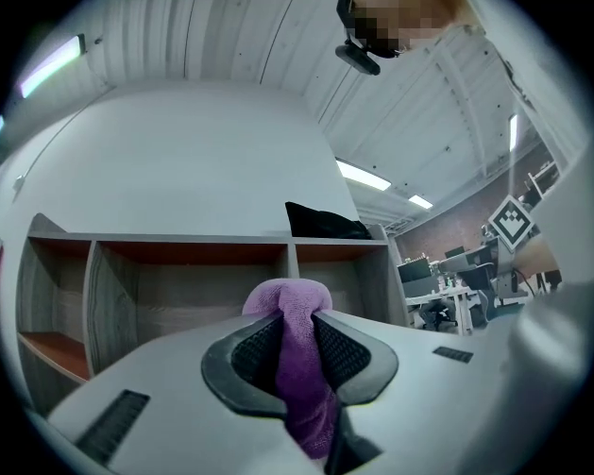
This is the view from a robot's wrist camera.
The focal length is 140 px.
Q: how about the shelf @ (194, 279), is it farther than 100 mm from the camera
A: yes
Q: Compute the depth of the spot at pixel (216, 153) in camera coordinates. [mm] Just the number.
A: 399
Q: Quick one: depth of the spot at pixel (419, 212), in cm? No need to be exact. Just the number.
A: 371
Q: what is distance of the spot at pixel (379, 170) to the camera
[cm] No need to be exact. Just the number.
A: 219
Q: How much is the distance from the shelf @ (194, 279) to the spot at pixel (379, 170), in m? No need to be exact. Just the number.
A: 2.86
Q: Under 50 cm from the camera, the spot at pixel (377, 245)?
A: yes
